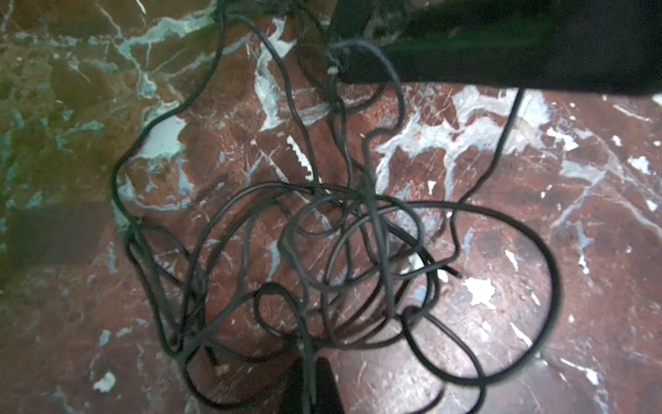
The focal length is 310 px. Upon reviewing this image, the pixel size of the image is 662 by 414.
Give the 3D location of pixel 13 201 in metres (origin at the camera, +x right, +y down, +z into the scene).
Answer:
(-0.107, -0.002, 0.098)

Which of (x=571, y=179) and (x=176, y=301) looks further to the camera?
(x=571, y=179)

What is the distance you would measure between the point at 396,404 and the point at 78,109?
14.5 centimetres

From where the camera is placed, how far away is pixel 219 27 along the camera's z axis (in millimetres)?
115

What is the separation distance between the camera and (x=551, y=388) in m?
0.113

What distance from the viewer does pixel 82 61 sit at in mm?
107

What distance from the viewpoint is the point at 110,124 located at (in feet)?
0.346

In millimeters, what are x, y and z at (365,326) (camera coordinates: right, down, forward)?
(11, 38, 108)

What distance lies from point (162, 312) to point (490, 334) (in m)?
0.111

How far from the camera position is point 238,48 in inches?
4.54

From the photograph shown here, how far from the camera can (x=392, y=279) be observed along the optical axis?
0.358 feet

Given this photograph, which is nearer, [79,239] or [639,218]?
[79,239]

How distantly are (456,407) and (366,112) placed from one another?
3.94 inches

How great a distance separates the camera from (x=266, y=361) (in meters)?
0.102

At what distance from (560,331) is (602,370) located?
0.018m

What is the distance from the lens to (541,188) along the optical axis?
123 millimetres

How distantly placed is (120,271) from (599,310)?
0.550ft

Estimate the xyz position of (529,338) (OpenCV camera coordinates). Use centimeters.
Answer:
(6.9, 4.3, 11.4)

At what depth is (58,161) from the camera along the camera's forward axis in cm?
10.2

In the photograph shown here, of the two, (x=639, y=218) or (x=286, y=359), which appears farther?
(x=639, y=218)

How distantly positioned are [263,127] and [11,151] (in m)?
0.087
